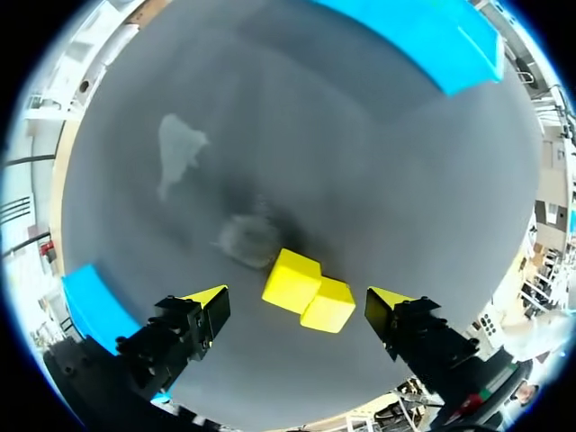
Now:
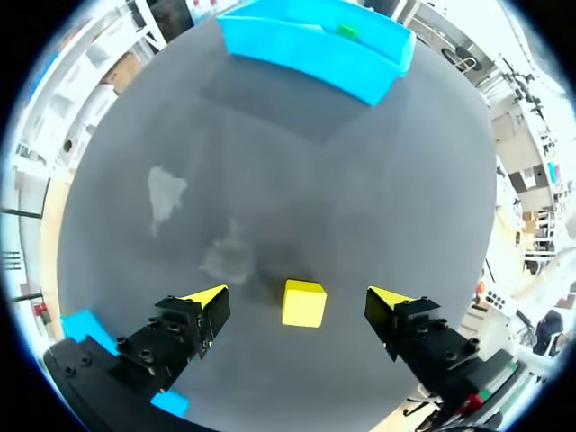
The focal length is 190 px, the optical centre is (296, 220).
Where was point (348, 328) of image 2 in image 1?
[355, 328]
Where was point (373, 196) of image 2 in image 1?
[423, 202]
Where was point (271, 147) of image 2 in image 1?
[321, 112]
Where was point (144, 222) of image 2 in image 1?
[152, 180]
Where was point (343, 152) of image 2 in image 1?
[405, 141]
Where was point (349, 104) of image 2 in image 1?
[420, 86]
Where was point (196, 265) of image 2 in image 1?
[208, 239]
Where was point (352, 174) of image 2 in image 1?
[409, 170]
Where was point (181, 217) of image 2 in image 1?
[195, 180]
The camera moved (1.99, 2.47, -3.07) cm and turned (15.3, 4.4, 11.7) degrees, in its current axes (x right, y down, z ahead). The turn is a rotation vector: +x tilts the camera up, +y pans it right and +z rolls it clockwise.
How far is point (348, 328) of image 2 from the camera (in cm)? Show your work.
Match in image 1: (355, 328)
Lens distortion: too large to triangulate
Depth ≈ 16.3 cm
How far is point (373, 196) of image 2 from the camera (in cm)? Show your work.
Match in image 1: (423, 202)
Lens distortion: too large to triangulate
Depth ≈ 17.6 cm
